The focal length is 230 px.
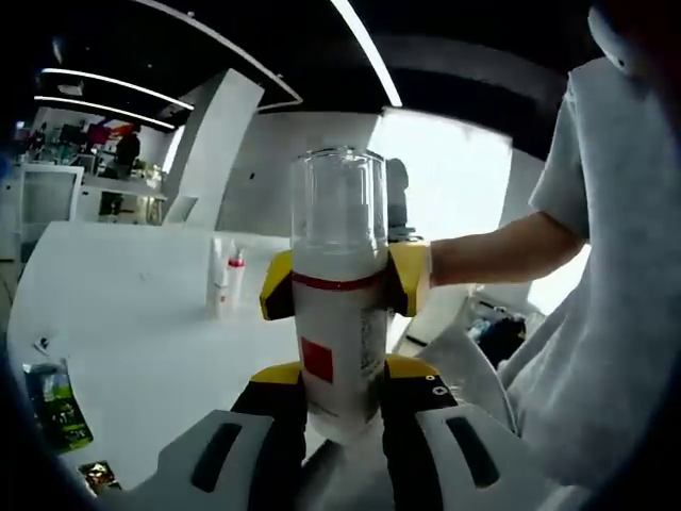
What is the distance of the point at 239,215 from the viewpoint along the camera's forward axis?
3.367 m

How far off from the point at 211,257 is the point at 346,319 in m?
0.465

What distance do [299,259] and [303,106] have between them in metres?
3.879

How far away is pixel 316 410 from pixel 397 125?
3146mm

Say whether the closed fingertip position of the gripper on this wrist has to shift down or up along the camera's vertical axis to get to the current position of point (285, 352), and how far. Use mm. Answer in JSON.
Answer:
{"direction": "down", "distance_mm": 152}

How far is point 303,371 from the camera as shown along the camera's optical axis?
0.270 ft

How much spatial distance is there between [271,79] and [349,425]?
11.704ft

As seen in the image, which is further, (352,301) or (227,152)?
(227,152)

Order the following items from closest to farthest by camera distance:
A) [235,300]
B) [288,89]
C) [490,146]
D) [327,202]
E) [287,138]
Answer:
[327,202]
[235,300]
[490,146]
[288,89]
[287,138]

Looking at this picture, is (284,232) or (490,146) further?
(284,232)

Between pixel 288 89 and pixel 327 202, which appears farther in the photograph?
pixel 288 89

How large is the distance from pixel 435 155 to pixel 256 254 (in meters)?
2.364

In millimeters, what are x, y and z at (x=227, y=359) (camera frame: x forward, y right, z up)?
(338, -212, -188)

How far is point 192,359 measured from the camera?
29.2 centimetres

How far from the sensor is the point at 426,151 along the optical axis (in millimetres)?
2437

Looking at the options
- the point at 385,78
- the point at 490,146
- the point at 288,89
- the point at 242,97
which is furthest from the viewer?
the point at 288,89

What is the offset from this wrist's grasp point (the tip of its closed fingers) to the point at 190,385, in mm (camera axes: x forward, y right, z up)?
(115, -230, -147)

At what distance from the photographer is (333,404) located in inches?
2.93

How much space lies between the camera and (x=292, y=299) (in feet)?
0.264

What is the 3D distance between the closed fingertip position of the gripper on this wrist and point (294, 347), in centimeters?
38.3

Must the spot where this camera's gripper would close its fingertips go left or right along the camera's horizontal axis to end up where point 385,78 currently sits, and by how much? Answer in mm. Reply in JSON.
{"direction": "right", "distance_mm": 419}

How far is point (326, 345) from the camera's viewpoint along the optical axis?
7.2cm

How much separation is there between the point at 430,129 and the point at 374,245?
119.02 inches

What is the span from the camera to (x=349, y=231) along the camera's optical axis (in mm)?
67

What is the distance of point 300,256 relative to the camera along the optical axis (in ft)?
0.237

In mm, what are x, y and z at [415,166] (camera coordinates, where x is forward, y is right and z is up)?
(2496, 860, 1072)

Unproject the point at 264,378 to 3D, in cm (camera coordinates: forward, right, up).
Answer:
(8.3, -3.5, -5.3)
